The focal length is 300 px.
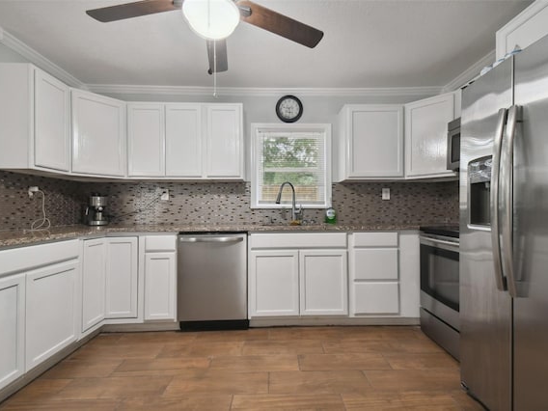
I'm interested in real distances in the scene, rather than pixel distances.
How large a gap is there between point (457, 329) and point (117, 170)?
10.5 ft

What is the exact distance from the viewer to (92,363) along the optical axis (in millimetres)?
2197

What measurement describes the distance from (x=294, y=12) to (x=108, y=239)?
7.68ft

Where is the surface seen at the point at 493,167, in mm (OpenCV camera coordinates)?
(929, -161, 1257)

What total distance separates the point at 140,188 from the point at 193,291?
1371mm

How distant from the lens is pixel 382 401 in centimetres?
170

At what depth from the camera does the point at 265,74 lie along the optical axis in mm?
3023

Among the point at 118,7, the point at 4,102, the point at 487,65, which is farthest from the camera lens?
the point at 487,65

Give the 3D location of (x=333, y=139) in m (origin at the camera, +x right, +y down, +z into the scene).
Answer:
(0.68, -0.75, 3.43)

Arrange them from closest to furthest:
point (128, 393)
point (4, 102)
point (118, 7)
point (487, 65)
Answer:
1. point (118, 7)
2. point (128, 393)
3. point (4, 102)
4. point (487, 65)

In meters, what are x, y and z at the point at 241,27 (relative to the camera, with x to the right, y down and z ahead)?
(-0.24, -1.31, 2.23)

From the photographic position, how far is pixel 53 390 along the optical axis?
188 cm

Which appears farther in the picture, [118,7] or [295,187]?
[295,187]

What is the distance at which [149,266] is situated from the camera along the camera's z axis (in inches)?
107

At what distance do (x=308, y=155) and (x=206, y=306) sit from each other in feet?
6.28

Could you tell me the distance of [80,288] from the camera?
92.9 inches

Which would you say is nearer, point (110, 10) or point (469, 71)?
point (110, 10)

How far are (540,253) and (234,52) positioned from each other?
2.48 m

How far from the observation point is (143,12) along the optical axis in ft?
5.22

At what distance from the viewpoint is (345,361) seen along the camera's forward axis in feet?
7.05

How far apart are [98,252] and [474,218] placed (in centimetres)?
273

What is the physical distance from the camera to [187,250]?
2.73m

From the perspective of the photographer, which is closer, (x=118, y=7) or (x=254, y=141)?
(x=118, y=7)
